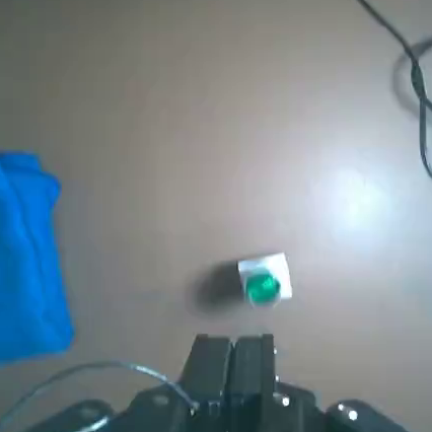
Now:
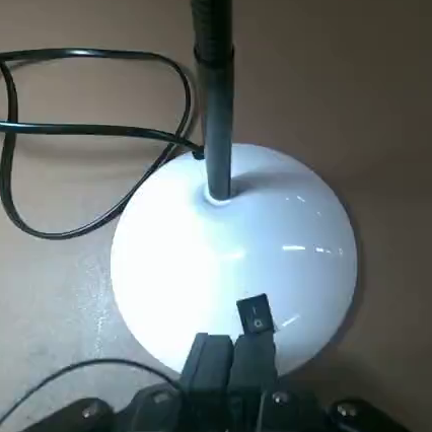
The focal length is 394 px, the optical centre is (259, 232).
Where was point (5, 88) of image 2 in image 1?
[410, 69]
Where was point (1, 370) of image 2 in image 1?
[431, 274]
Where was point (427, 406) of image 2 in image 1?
out of view
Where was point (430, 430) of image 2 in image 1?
out of view
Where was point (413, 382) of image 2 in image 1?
out of view
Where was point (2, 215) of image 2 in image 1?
[421, 173]
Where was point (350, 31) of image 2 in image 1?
out of view
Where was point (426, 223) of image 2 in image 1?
out of view
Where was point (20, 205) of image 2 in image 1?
out of view
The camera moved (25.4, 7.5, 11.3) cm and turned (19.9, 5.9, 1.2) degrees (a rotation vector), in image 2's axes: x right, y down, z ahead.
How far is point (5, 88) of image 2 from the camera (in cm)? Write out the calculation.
Match in image 1: (410, 69)
Lens distortion: small
With the camera's turn undone = (410, 69) rotated by (-19.9, -5.9, -1.2) degrees = (354, 215)
Disparity in x = 354 - 5 = 349 px
Pixels from centre = 354 - 259 = 95 px
Depth = (focal length * move right - pixels from centre * move ahead) / disparity = (394 * 25.4 - 95 * 11.3) / 349 = (10007.6 - 1073.5) / 349 = 8934.1 / 349 = 25.6 cm
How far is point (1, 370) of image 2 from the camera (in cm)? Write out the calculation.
Match in image 1: (431, 274)
Lens distortion: small
With the camera's turn undone = (431, 274) rotated by (-19.9, -5.9, -1.2) degrees = (401, 415)
Disparity in x = 401 - 1 = 400 px
Pixels from centre = 401 - 259 = 142 px
Depth = (focal length * move right - pixels from centre * move ahead) / disparity = (394 * 25.4 - 142 * 11.3) / 400 = (10007.6 - 1604.6) / 400 = 8403 / 400 = 21.0 cm
